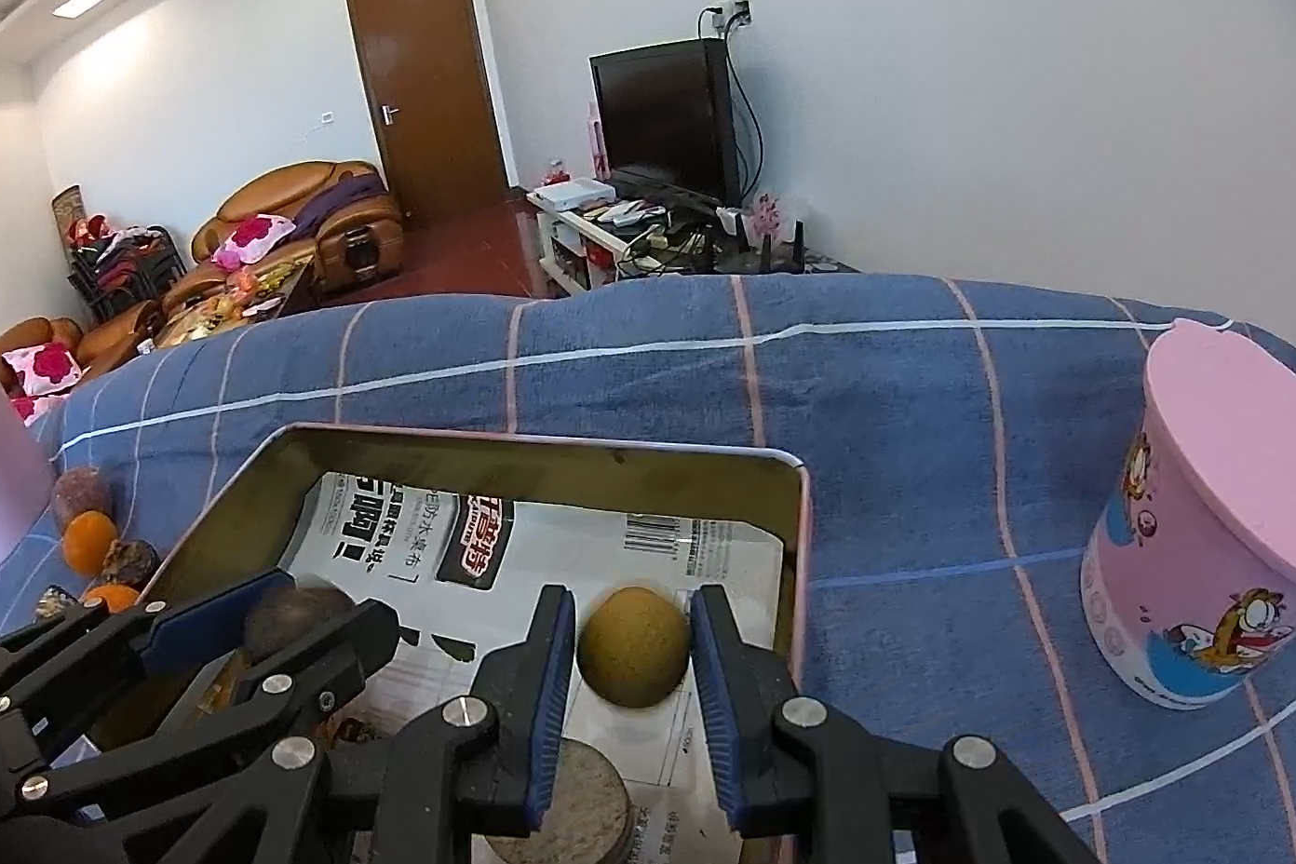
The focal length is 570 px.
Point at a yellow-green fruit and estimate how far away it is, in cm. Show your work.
Pixel: (632, 642)
Edges: (586, 621), (683, 676)
Size in pixels = √((683 − 586)² + (676 − 621)²) = 112 px
True size ≈ 2.2 cm
Distance = focal length × true size / size in pixels = 570 × 2.2 / 112 = 11.2 cm
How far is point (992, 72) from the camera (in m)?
0.650
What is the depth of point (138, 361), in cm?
29.8
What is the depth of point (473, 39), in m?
3.298
